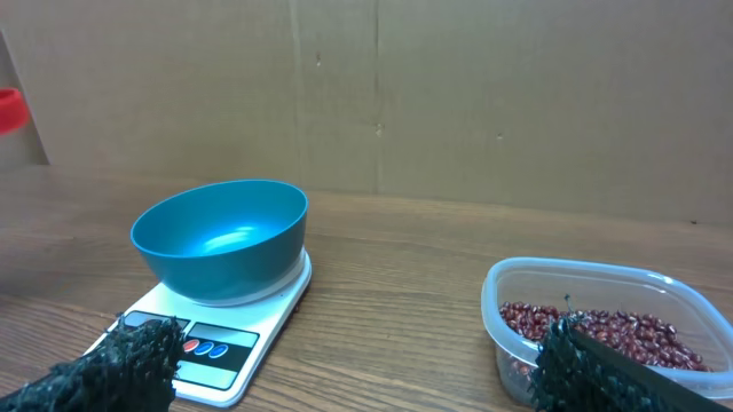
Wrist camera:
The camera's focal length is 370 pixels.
The real-world width of the blue bowl is close to 13.4 centimeters.
